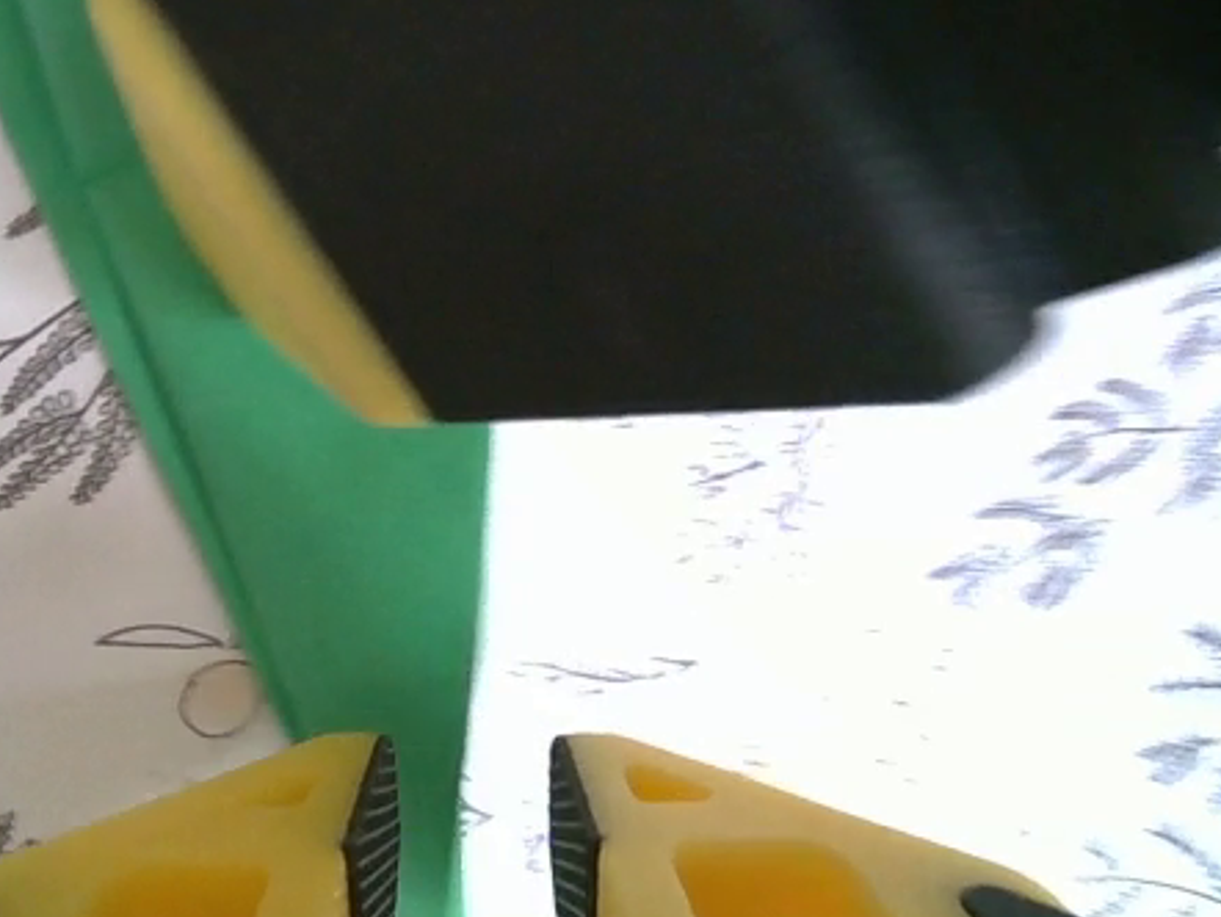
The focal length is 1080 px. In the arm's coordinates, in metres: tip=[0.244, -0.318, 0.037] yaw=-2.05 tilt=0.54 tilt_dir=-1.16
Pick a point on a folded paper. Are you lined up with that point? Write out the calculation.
Folded paper: at (319, 551)
Spot straight below the gripper: (397, 699)
Error right in the image ≈ -0.008 m
Error up in the image ≈ 0.017 m
Image right, in the arm's axes = (cos(yaw), sin(yaw)) = (cos(-2.05), sin(-2.05)) = (-0.461, -0.887)
Image up, in the arm's axes = (-sin(yaw), cos(yaw)) = (0.887, -0.461)
Move = error right × image right + error up × image up = -0.008 × (-0.461, -0.887) + 0.017 × (0.887, -0.461) = (0.019, -0.001) m
Target = tip + move = (0.244, -0.318) + (0.019, -0.001) = (0.263, -0.319) m
Length of the move = √(0.019² + (-0.001)²) = 0.019 m
Lined up (within 0.02 m)? 0.019 < 0.02, so yes
